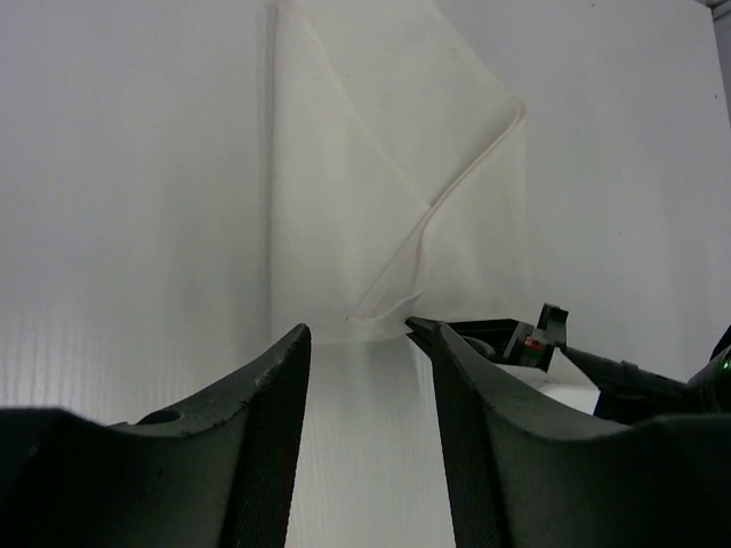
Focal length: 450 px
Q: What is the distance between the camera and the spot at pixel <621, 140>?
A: 50.2 centimetres
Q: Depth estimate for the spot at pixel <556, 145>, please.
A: 44.7 centimetres
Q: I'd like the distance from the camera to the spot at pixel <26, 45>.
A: 24.3 centimetres
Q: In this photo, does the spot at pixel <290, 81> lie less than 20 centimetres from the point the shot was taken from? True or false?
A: False
